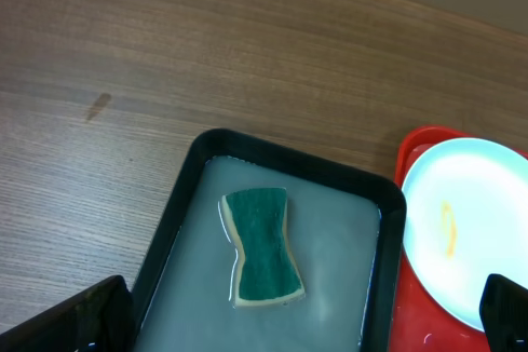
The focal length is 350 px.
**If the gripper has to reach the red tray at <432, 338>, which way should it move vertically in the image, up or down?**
down

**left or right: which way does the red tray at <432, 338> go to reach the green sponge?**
left

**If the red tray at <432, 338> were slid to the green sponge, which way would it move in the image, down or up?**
up

